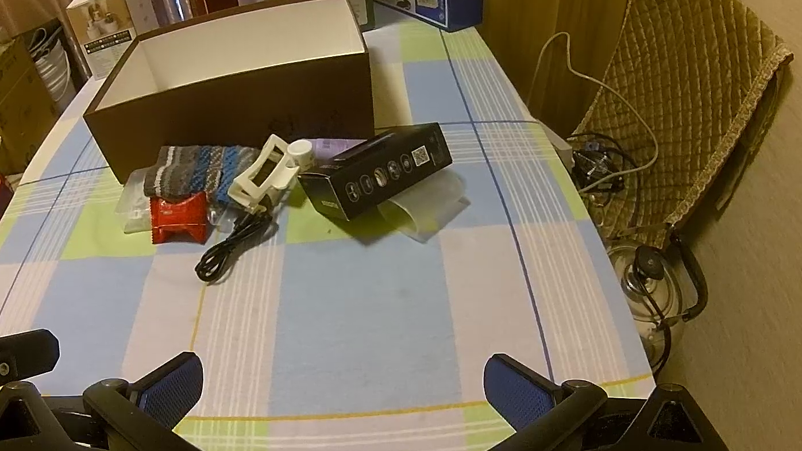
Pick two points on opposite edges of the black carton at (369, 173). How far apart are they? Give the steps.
Real span: about 14.2 cm
Edges: (311, 201), (444, 139)
Span in the image = sqrt((444 - 311)^2 + (201 - 139)^2) = 147 px
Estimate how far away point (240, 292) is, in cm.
38.5
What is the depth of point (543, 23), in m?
0.81
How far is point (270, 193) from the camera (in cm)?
44.0
